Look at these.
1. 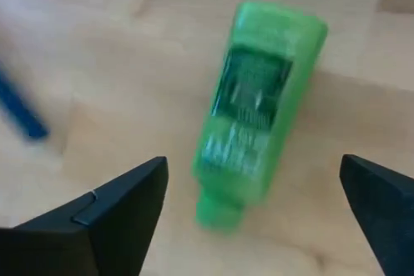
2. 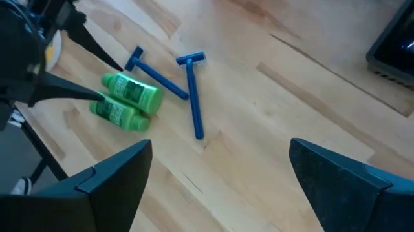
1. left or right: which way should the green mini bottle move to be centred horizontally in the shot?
right
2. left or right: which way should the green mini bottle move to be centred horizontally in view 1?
left
